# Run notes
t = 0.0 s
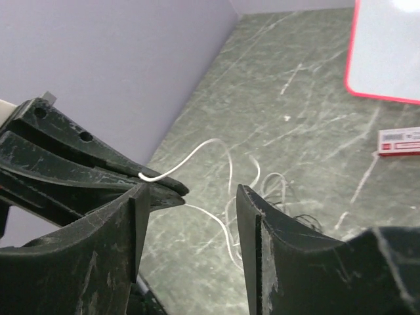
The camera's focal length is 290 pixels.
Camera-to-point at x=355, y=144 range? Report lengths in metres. It's about 0.453m away.
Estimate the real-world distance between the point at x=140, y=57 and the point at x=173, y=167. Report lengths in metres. Around 0.281m, point to point.
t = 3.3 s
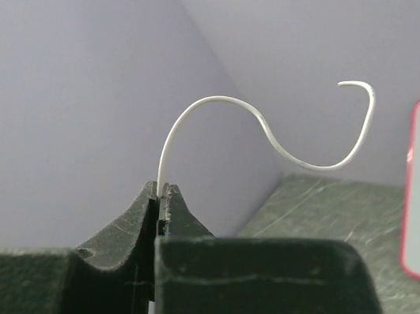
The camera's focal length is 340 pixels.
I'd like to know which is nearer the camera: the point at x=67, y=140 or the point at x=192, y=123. The point at x=67, y=140 is nearer the lens.
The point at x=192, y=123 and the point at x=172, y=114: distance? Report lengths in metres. Approximately 0.063m.
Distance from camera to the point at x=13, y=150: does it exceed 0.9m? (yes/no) No
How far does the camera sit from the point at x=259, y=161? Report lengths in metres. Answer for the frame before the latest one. That's 0.552m.
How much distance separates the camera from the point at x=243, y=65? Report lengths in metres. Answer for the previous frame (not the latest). Approximately 0.709m.
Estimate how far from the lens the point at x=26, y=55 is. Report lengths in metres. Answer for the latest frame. Roughly 0.654m.
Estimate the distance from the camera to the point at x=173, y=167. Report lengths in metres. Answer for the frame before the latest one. That's 0.704m.
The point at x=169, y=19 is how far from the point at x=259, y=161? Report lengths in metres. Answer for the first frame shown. Estimated: 0.435m.
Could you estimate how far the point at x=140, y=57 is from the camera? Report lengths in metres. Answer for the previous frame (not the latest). It's roughly 0.692m from the lens.
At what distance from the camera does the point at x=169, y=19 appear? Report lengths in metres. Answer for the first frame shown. Looks like 0.710m.
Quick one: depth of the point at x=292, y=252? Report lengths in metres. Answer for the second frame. Around 0.034m.
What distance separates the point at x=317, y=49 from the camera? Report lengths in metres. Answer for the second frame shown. Somewhere near 0.686m.
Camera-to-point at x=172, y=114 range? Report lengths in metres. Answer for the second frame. About 0.845m.
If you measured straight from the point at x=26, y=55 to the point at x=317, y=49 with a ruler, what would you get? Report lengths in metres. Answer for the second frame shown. 0.580m or so.
